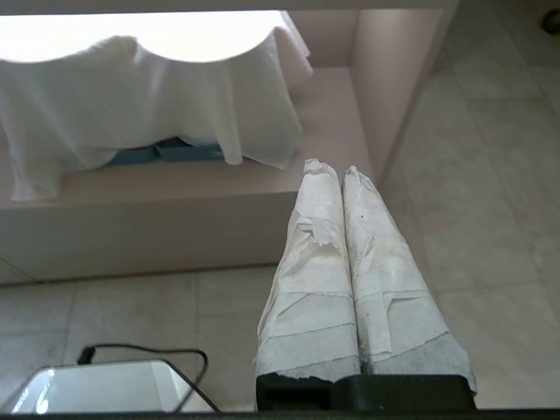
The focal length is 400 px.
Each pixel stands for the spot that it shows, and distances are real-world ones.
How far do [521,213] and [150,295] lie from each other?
116.0 cm

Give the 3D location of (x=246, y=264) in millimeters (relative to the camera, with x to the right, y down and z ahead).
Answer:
(-92, 155, 1143)

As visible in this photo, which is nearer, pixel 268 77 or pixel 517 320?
pixel 268 77

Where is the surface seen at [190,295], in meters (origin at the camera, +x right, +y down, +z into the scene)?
(-0.244, 0.232, 1.114)

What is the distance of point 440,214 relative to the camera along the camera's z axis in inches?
48.53

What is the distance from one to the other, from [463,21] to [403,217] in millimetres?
1006

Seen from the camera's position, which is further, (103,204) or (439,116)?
(439,116)

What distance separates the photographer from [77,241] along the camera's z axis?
2.979ft

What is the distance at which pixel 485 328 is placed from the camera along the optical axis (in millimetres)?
1070

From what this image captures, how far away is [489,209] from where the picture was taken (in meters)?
1.245

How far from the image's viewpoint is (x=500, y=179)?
1.295m

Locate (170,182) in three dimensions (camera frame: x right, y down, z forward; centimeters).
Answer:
(-21.5, -5.6, 80.5)

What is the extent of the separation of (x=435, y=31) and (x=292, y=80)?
310 mm

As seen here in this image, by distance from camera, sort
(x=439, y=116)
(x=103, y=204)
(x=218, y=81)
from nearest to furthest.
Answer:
(x=218, y=81)
(x=103, y=204)
(x=439, y=116)

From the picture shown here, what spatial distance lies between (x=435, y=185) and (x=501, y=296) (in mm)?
394

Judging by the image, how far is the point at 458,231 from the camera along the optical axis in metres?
1.210

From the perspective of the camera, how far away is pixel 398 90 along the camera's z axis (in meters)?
0.631

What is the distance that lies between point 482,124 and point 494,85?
214 mm

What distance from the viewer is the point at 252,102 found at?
0.680 meters

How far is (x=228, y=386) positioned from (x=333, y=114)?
72.0cm

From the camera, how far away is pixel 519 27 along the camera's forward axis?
163.3cm

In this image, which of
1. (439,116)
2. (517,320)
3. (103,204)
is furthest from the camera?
(439,116)

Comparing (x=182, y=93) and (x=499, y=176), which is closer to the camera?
(x=182, y=93)
